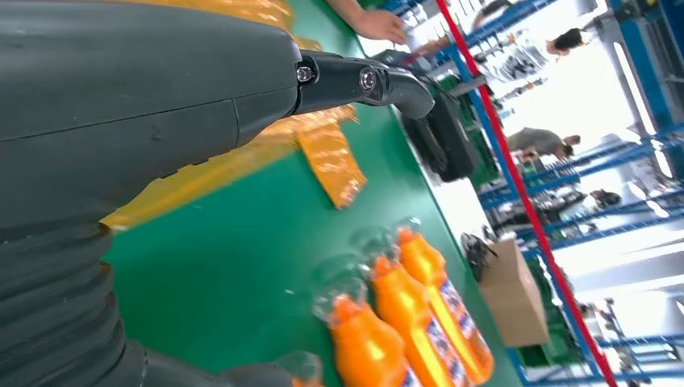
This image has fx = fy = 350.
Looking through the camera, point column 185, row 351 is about 26.2 cm away.
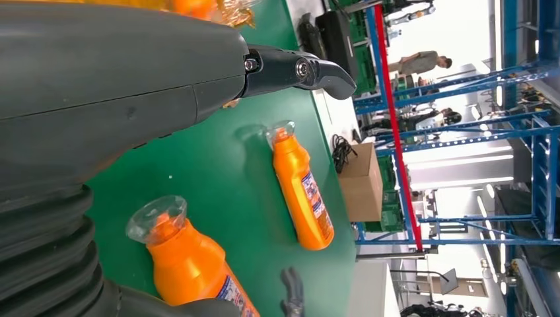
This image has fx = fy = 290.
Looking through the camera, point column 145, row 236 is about 29.9 cm away.
